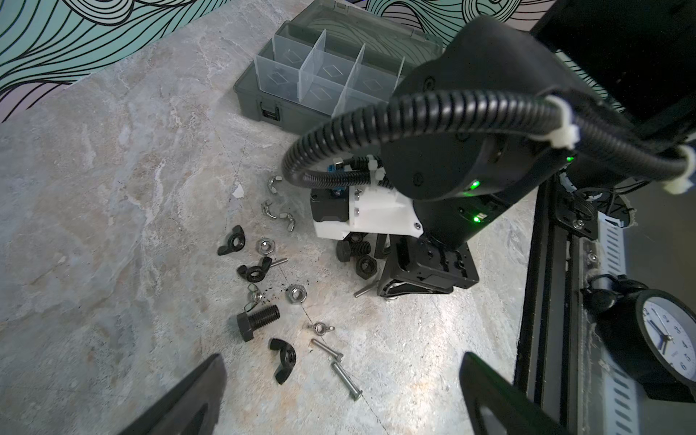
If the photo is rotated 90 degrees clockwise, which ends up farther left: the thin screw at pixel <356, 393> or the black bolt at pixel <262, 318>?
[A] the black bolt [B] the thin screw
B

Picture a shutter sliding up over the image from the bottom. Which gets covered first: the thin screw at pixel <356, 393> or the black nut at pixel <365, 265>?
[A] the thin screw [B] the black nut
A

